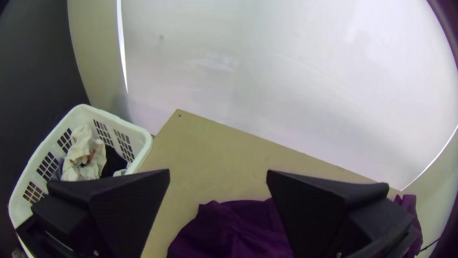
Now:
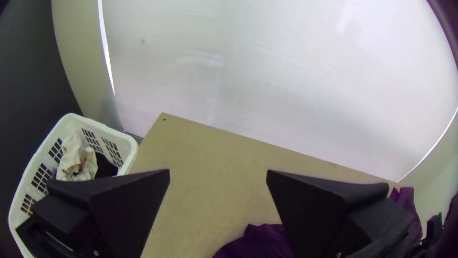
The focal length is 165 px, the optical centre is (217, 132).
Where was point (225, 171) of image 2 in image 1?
[237, 168]
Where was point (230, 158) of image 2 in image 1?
[242, 157]
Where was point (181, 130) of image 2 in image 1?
[194, 126]
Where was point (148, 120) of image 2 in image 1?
[159, 117]
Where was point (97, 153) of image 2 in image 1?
[107, 146]
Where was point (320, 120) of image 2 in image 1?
[328, 125]
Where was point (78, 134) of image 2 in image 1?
[89, 125]
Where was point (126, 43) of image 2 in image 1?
[143, 39]
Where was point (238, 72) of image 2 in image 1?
[253, 74]
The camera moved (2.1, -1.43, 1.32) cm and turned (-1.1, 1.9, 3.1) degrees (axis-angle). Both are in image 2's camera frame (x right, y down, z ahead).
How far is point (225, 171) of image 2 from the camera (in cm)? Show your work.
In image 1: (237, 168)
Lens distortion: small
Without the rotation = (237, 168) rotated by (1.1, -1.9, -3.1) degrees = (233, 164)
Disparity in x = 233 - 225 = 8 px, too small to triangulate
Depth by eye ~ 40.0 cm
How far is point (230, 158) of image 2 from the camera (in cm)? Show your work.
In image 1: (242, 157)
Lens distortion: small
Without the rotation = (242, 157) rotated by (1.1, -1.9, -3.1) degrees = (238, 152)
Disparity in x = 238 - 230 = 8 px, too small to triangulate
Depth by eye ~ 42.5 cm
